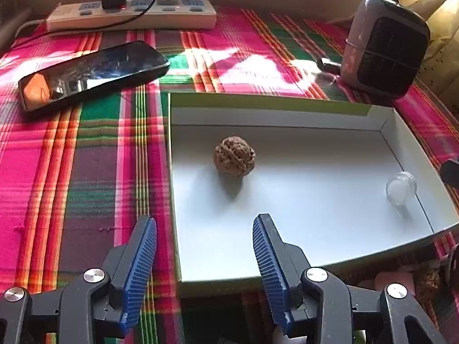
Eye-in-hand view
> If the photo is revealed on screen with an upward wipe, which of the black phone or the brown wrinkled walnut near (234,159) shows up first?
the brown wrinkled walnut
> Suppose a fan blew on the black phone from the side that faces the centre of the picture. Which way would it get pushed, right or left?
left
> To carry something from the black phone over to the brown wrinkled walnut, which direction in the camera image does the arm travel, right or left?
right
